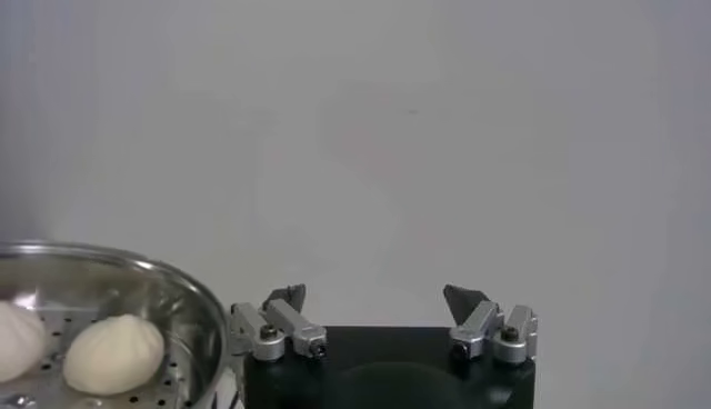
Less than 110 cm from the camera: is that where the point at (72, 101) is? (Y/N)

Y

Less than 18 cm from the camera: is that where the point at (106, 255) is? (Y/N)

N

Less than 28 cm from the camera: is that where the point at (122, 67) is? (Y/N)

N

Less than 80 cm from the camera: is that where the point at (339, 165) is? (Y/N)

Y

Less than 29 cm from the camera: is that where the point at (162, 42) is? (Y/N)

N

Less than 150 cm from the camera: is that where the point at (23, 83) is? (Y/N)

Y

